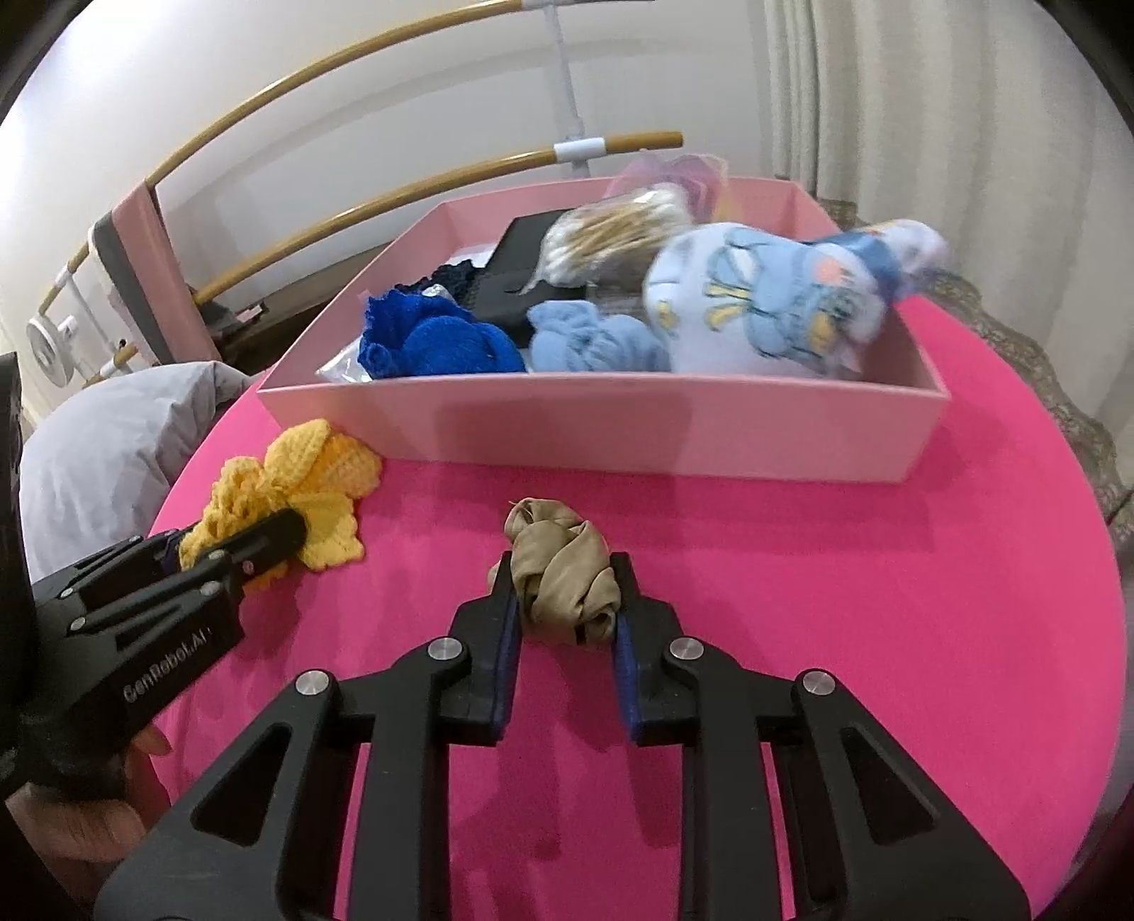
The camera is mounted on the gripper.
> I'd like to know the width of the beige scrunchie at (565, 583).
About 24 mm
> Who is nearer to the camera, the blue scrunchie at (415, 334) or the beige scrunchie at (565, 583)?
The beige scrunchie
